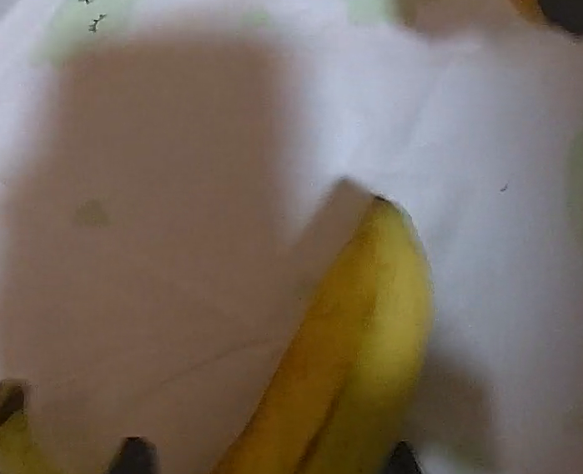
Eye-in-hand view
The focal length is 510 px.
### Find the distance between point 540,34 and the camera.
16.9 cm.

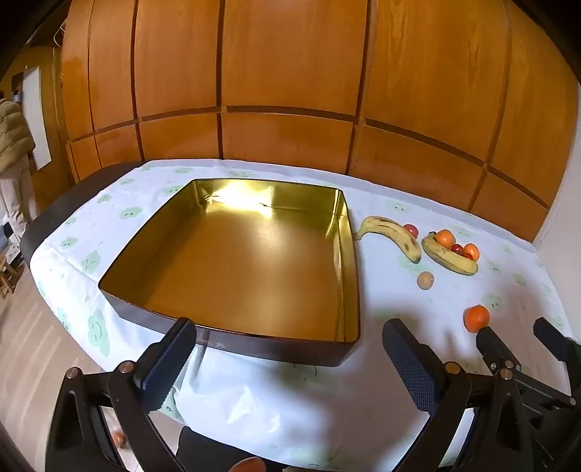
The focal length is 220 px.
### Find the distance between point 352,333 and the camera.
18.4 cm.

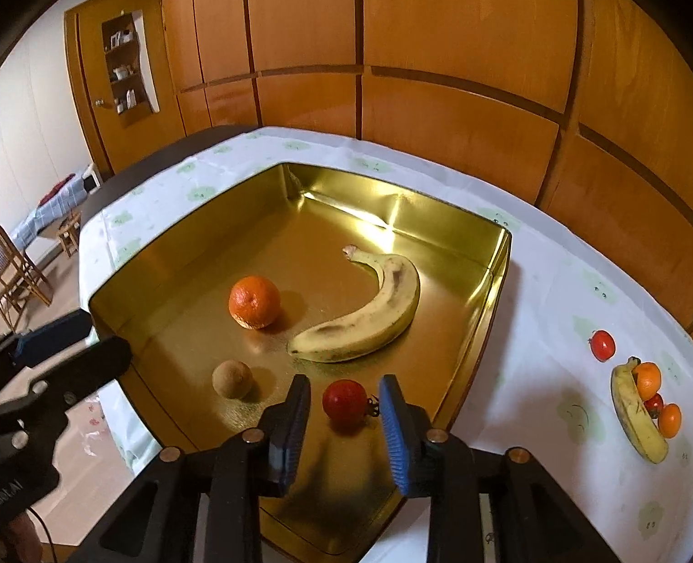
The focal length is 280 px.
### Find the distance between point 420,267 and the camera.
25.5 cm.

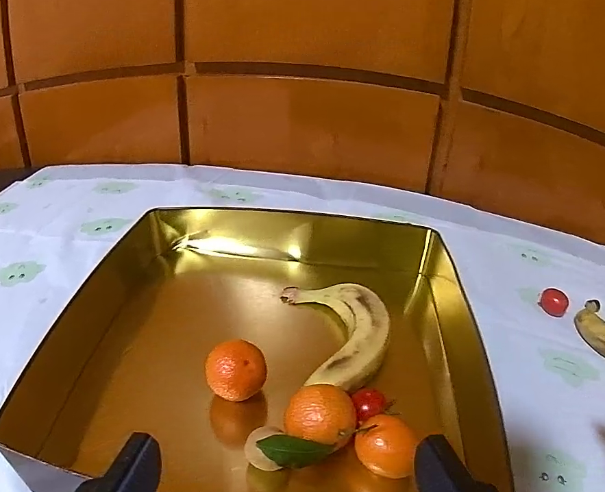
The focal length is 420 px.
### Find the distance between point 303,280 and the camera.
37.9 cm.

